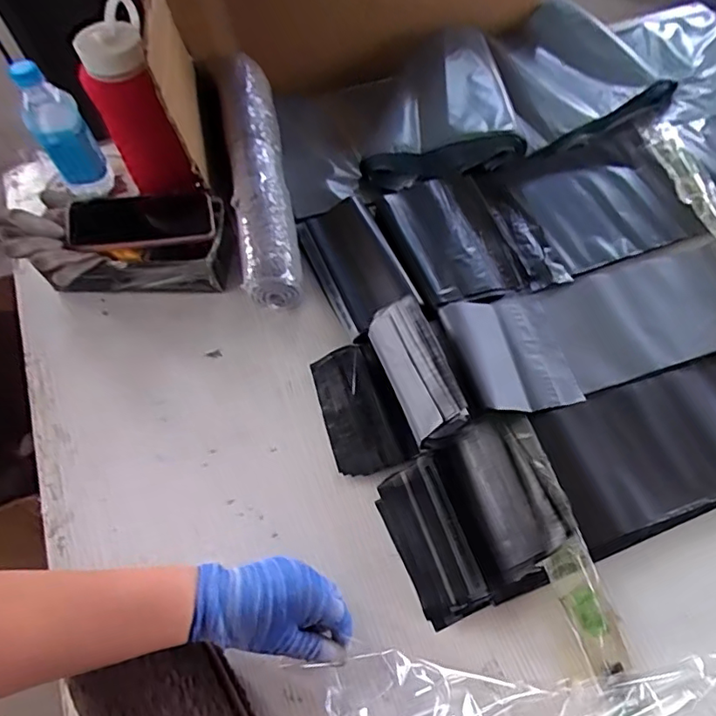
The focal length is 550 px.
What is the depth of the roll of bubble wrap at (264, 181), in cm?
56.8
